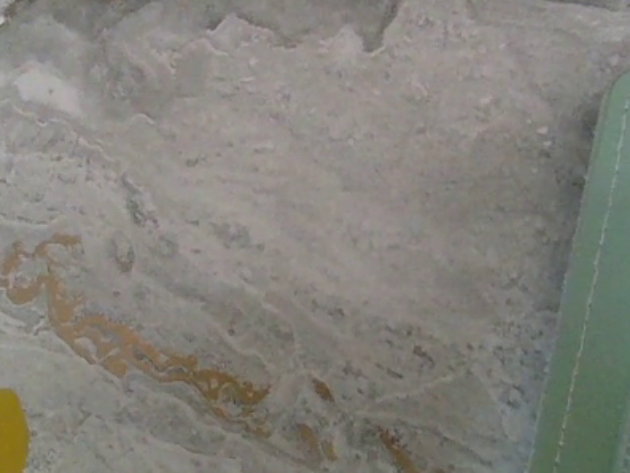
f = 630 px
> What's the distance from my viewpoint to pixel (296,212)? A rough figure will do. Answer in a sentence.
Along the camera's viewing axis, pixel (296,212) is 5 inches out.
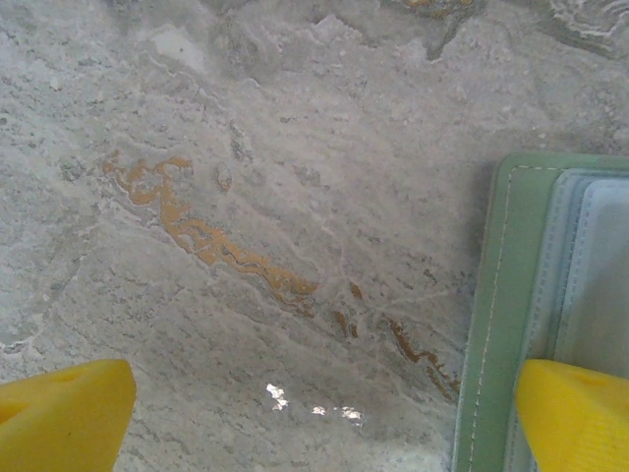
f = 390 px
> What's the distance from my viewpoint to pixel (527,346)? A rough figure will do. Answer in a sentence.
Along the camera's viewing axis, pixel (527,346) is 4 inches out.
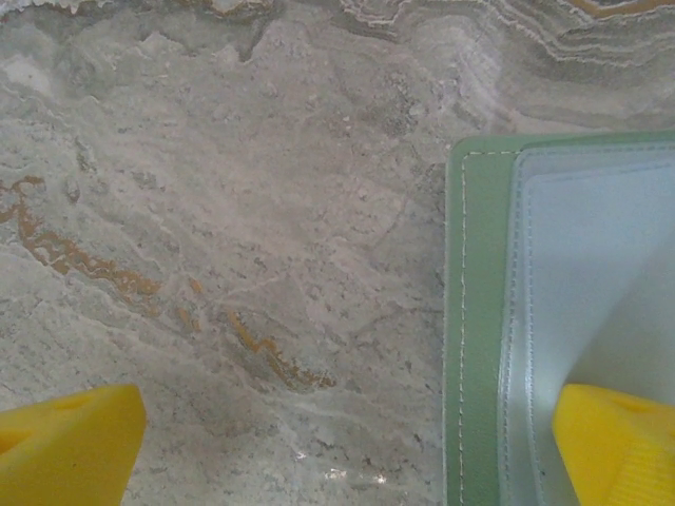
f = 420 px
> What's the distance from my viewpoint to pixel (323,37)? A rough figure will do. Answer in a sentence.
Along the camera's viewing axis, pixel (323,37) is 4 inches out.
